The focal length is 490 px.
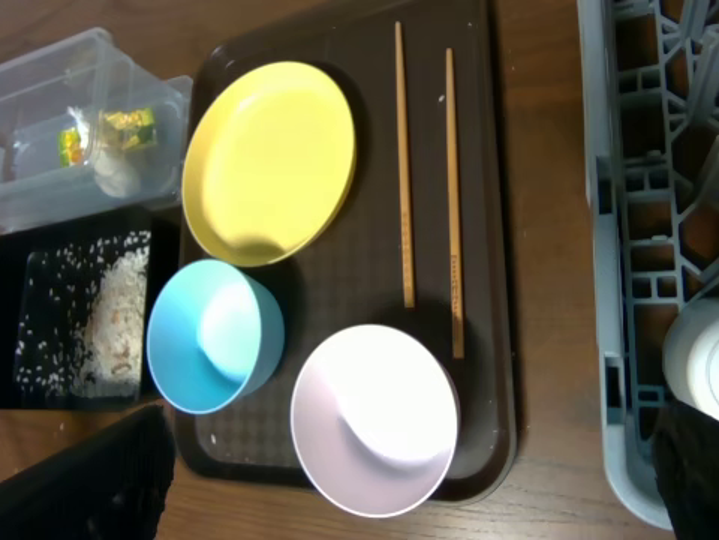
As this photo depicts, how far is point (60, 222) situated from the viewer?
0.52 meters

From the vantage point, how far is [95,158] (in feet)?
1.38

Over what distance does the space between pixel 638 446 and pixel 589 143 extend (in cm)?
15.0

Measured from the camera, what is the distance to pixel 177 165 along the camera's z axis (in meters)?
0.50

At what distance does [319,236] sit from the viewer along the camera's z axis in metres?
0.41

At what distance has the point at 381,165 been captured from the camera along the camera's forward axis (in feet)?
1.28

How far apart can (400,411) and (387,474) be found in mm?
43

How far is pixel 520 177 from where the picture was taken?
336 mm

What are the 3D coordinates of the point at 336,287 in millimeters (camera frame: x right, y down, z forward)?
(-18, 14, 393)

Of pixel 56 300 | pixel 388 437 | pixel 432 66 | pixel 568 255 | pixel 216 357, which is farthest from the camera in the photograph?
pixel 56 300

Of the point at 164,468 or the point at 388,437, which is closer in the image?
the point at 164,468

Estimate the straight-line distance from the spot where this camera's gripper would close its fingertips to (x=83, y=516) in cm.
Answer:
5.3

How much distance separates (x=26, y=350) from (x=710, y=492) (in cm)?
66.2

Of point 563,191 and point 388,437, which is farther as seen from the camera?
point 388,437

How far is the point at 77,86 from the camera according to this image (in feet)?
1.70

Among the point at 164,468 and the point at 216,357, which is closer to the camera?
the point at 164,468

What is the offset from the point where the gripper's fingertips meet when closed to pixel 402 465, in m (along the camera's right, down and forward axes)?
(0.022, 0.102, 0.244)

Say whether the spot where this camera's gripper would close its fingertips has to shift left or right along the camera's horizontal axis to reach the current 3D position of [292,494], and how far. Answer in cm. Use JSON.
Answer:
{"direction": "left", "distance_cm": 6.0}

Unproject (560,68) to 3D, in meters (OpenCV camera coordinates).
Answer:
(0.144, -0.144, 0.334)

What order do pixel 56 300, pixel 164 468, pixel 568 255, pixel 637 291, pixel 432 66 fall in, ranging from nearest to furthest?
pixel 164 468
pixel 637 291
pixel 568 255
pixel 432 66
pixel 56 300

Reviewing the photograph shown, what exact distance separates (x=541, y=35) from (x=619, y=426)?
28.2 centimetres

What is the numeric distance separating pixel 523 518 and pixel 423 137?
277 mm

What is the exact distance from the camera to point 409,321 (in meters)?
0.36

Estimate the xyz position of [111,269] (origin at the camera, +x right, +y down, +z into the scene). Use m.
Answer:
(-0.256, -0.001, 0.528)

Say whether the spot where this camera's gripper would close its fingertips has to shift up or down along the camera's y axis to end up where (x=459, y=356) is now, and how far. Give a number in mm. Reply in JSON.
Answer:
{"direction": "down", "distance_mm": 25}

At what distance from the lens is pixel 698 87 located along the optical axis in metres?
0.25

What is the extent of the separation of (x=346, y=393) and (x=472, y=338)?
0.10 meters
